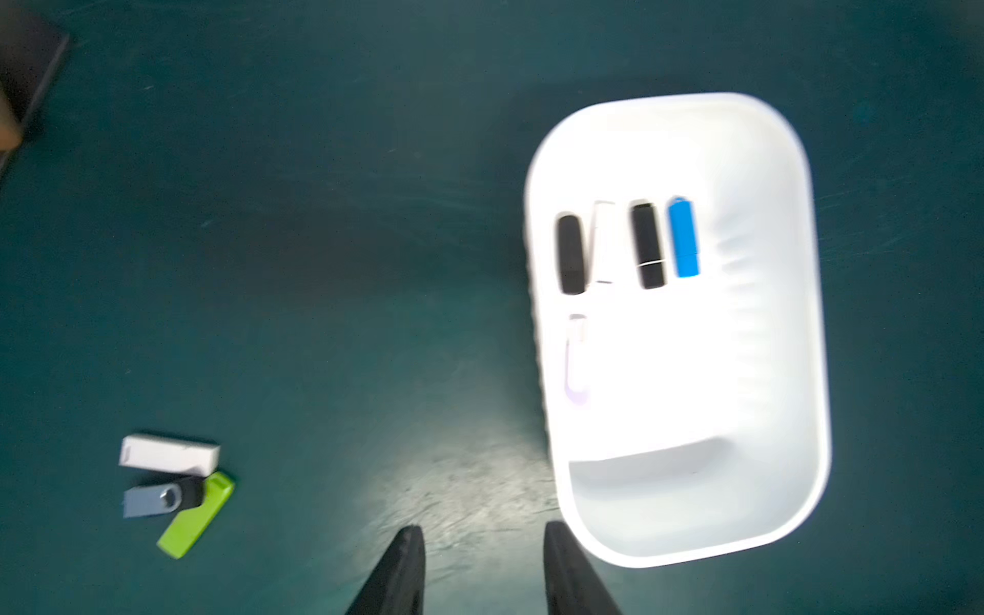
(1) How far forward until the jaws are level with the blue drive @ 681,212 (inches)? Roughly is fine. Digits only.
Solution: 8
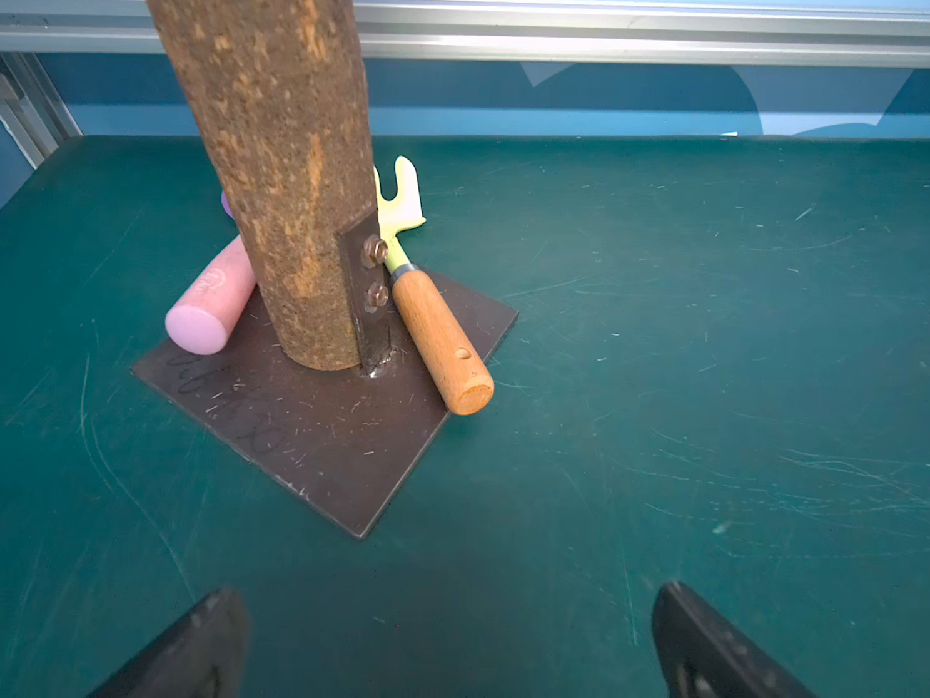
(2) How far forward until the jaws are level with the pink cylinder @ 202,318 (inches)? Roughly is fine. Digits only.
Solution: 4
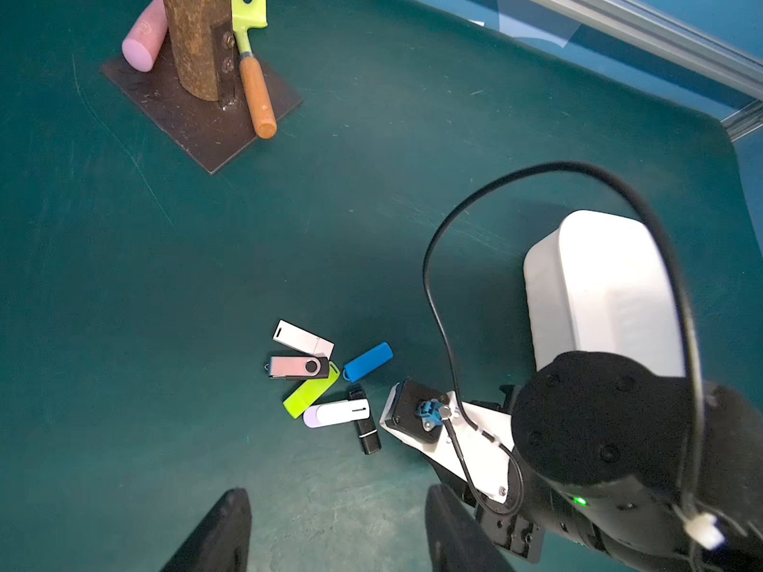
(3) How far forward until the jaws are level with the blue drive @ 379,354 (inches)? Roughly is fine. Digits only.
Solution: 8
